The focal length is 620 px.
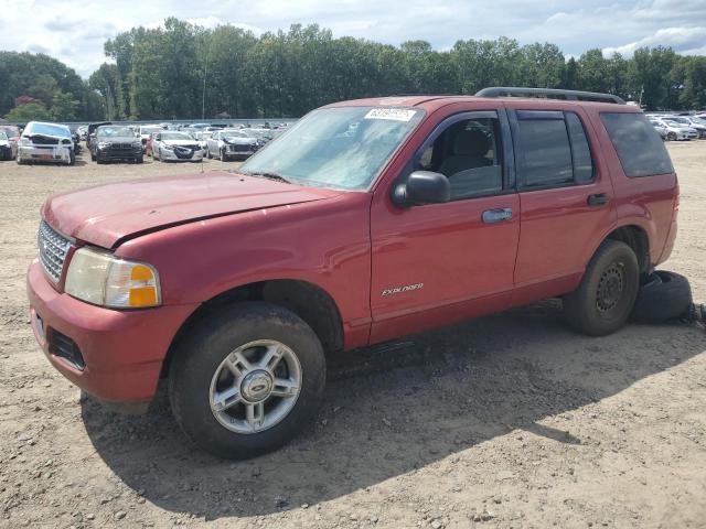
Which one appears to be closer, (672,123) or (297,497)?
(297,497)

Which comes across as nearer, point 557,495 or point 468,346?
point 557,495

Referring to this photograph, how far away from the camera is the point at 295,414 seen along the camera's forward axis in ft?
11.1

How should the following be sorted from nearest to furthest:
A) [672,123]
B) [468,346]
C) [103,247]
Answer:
[103,247] < [468,346] < [672,123]

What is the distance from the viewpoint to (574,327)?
5203 millimetres

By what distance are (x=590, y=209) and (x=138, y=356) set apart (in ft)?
11.3

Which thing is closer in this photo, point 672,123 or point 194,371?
point 194,371

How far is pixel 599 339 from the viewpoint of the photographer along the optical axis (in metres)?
5.16

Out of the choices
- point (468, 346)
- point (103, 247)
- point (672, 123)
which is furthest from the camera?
point (672, 123)

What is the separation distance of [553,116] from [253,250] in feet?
8.90

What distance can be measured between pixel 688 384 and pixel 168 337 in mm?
3565

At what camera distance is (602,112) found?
504 cm

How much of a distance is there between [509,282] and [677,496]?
170 cm

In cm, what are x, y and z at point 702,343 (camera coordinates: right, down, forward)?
(291, 66, 514)

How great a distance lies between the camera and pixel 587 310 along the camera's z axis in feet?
16.4

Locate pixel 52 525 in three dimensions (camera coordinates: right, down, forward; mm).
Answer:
(-1344, 1167, 2764)

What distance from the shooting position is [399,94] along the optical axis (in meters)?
4.91

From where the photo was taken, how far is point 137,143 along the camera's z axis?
82.2 feet

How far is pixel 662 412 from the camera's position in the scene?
3920 millimetres

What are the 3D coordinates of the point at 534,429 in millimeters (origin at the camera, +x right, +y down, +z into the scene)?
(1079, 980, 3674)

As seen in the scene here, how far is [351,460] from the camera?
3.34m

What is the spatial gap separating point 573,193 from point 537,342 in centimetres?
129

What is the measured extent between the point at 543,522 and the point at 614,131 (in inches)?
134
